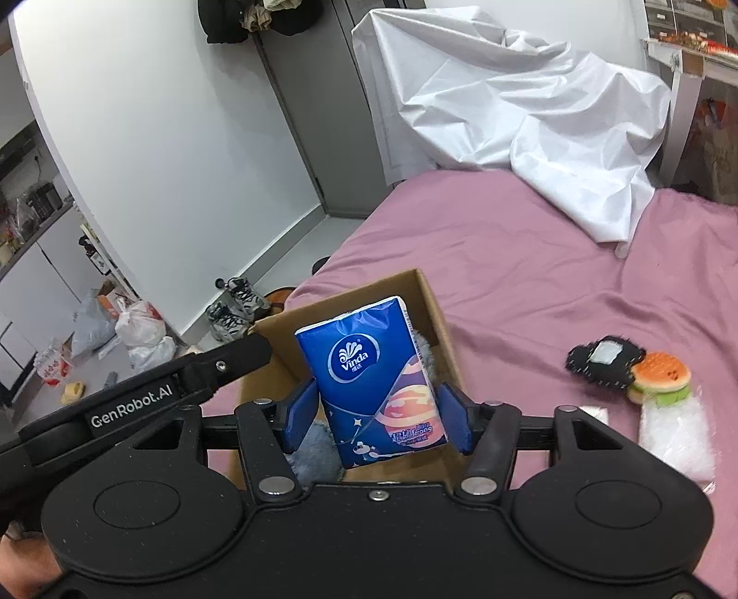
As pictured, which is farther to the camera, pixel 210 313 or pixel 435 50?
pixel 210 313

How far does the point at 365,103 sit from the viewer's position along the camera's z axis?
1.10 m

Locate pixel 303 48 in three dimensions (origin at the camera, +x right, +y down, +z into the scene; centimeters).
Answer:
(-28.6, -97.4, 102.5)

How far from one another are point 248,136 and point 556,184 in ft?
4.06

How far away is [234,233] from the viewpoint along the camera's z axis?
1.30 m

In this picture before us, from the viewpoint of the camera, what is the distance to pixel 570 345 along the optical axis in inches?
10.43

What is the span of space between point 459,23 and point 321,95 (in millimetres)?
766

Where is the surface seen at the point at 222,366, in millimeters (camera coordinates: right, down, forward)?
(-66, 26, 133)

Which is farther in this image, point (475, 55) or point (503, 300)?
point (475, 55)

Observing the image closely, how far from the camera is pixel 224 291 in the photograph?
4.198 ft

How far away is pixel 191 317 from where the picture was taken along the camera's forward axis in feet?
3.98

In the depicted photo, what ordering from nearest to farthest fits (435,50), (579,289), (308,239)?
(579,289), (435,50), (308,239)

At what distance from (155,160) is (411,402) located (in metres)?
1.26

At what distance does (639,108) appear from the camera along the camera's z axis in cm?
39.4

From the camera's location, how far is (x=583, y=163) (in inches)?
18.67

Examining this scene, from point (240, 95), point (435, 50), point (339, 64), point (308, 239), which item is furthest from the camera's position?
point (308, 239)

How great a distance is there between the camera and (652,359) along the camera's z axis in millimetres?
198

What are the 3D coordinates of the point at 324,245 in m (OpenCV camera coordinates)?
(-0.231, -0.251, 1.455)

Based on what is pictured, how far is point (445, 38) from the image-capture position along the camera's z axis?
0.54 metres

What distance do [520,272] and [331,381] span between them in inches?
11.23

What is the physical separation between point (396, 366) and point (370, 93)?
0.71 m

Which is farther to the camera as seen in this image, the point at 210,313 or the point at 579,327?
the point at 210,313

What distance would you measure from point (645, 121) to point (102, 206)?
4.730ft
